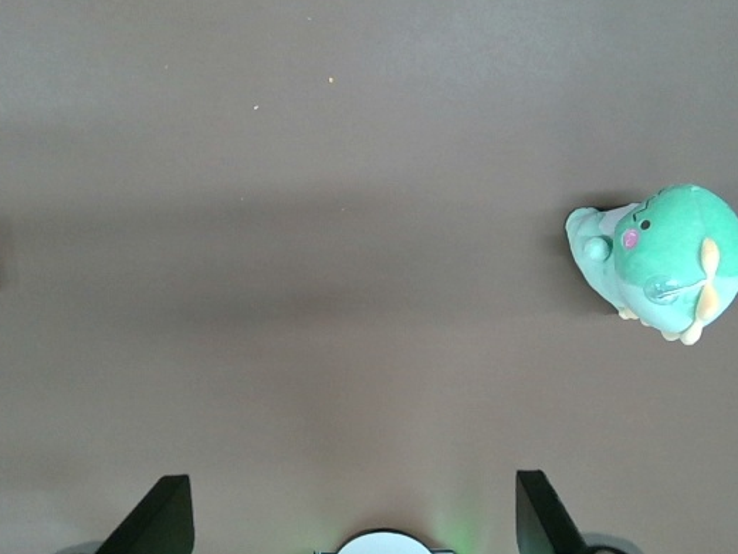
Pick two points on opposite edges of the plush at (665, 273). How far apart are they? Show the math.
Actual size ≈ 12.6 cm
Opposite edges: (647, 199), (682, 343)
Size in the image = sqrt((682 - 647)^2 + (343 - 199)^2) = 148 px
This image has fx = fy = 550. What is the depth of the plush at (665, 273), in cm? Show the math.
Depth = focal length * actual size / size in the image = 550 * 12.6 / 148 = 46.8 cm
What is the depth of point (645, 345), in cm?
63.8
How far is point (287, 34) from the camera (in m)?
0.55
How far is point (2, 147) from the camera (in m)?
0.59
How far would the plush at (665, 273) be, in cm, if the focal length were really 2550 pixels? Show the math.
Depth = focal length * actual size / size in the image = 2550 * 12.6 / 148 = 217.1 cm
